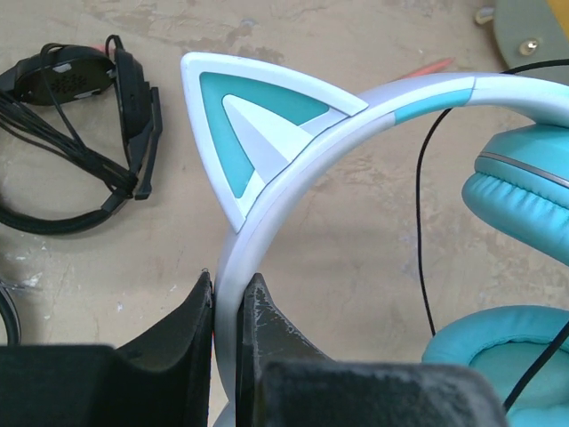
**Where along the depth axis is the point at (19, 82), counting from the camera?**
It's about 12.3 inches away.

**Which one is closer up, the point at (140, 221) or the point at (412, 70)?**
The point at (140, 221) sits closer.

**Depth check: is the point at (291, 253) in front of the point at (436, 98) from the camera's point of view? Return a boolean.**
false

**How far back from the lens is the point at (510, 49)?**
It's 22.9 inches away.

